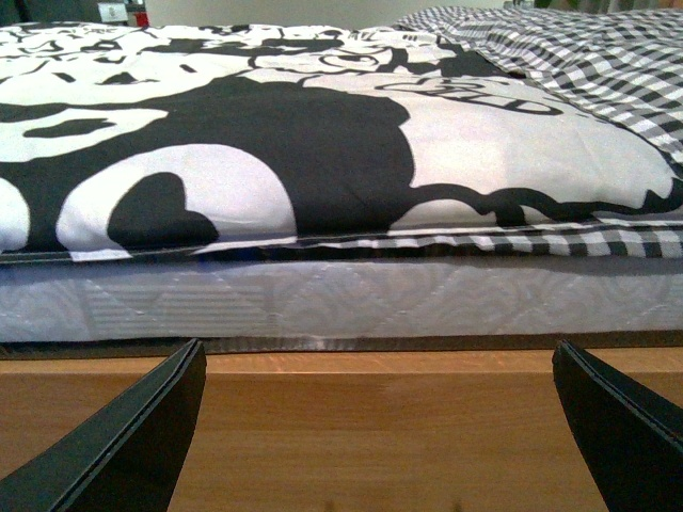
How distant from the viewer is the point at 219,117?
25.9 centimetres

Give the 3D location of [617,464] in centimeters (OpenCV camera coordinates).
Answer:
(5.2, 3.8, 7.9)

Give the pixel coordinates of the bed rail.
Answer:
(374,428)

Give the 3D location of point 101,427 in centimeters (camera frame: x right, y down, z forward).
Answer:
(-4.0, 2.8, 7.0)

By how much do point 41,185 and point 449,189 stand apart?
208 millimetres

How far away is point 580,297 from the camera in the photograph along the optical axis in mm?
234

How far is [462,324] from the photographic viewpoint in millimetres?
244

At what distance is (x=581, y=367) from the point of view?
8.8cm

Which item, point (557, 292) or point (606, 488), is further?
point (557, 292)

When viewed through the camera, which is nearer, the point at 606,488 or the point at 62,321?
the point at 606,488

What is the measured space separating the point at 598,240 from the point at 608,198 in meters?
0.025

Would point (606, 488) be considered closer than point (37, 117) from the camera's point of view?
Yes

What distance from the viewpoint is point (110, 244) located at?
0.667 ft

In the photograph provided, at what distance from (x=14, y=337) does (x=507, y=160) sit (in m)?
0.289

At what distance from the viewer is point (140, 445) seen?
0.234ft

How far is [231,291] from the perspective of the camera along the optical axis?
0.748 feet

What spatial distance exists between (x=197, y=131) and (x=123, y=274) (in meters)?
0.091

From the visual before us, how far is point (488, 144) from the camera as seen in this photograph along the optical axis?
0.764 ft
